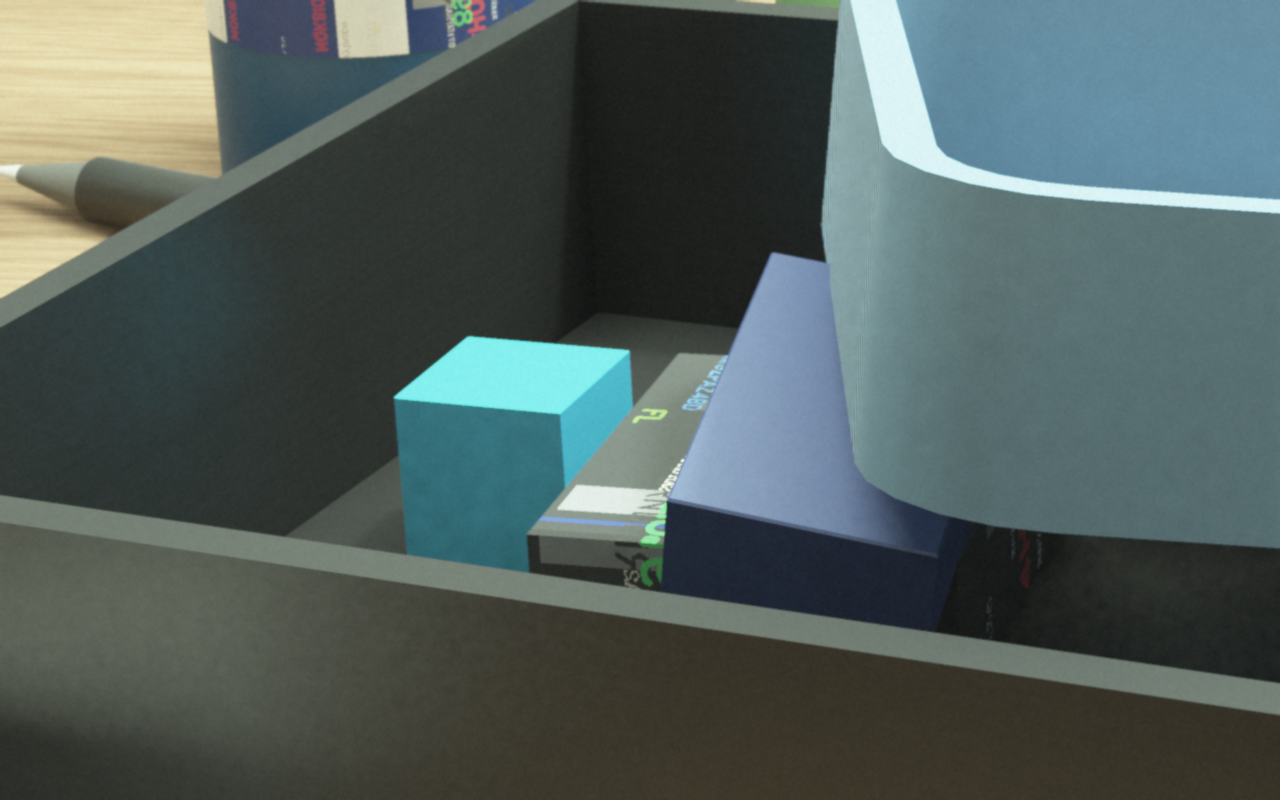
farther one between point (316, 486) and point (836, 771): point (316, 486)
point (376, 274) vs point (711, 719) nearer: point (711, 719)
measured distance point (773, 598) to the block at (500, 442) (centimetres): 10.5
nearer the camera, point (1061, 668) or the block at (500, 442): point (1061, 668)
point (147, 214) z-depth (centimetres): 94.9
point (773, 598) range from camera (centimetres): 64.4
